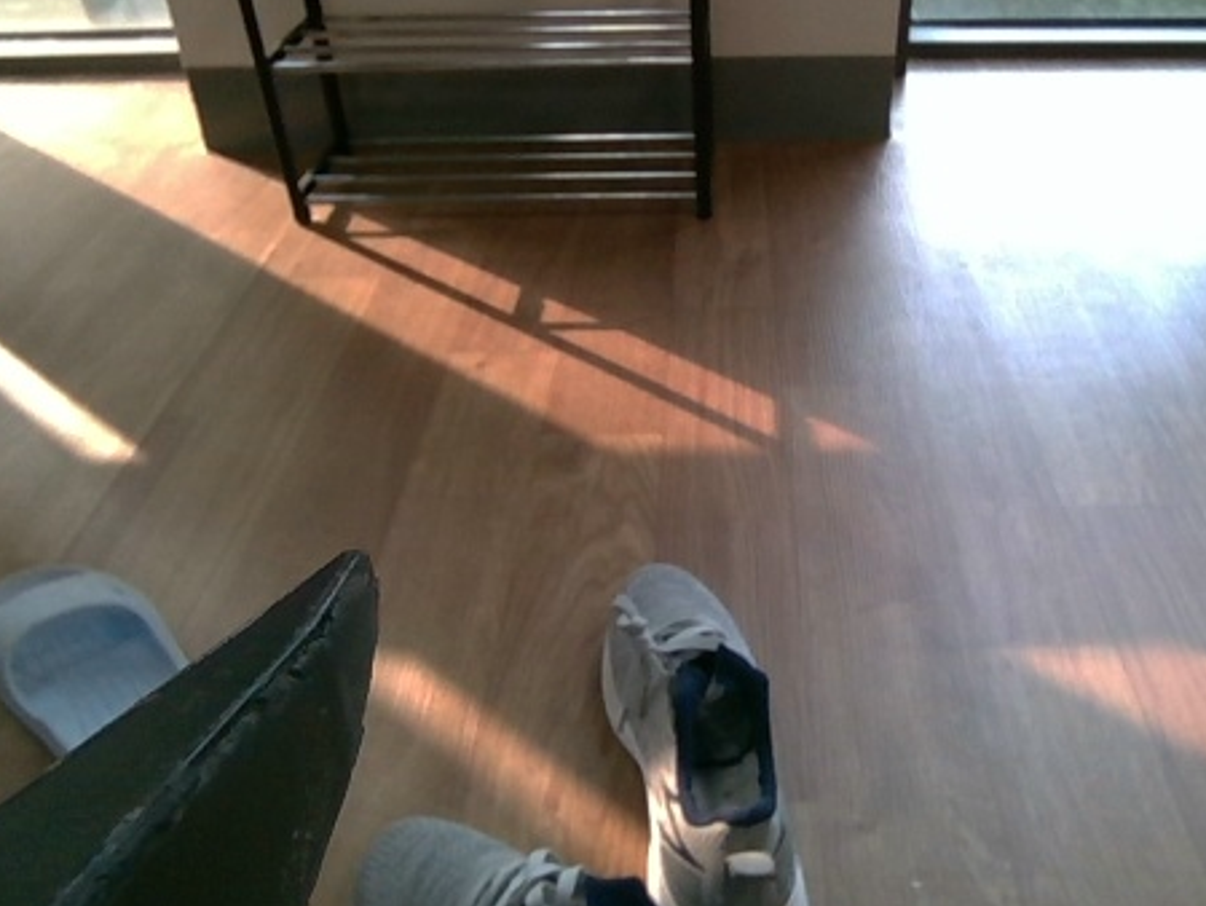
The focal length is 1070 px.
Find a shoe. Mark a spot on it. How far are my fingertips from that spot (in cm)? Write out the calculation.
Where the fingertips would meet: pixel (817, 589), depth ~ 10.0 cm
Shoe: pixel (684, 684), depth ~ 54.0 cm
Ahead = object depth - fingertip depth = 54.0 - 10.0 = 44.0 cm
Right of the fingertips ~ -3.3 cm
Down from the fingertips ~ 14.7 cm
Total distance = sqrt(ahead**2 + right**2 + down**2) = sqrt(44.0**2 + (-3.3)**2 + 14.7**2) = 46.5 cm
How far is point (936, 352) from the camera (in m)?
1.01
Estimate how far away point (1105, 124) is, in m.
1.47
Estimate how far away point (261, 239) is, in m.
1.20
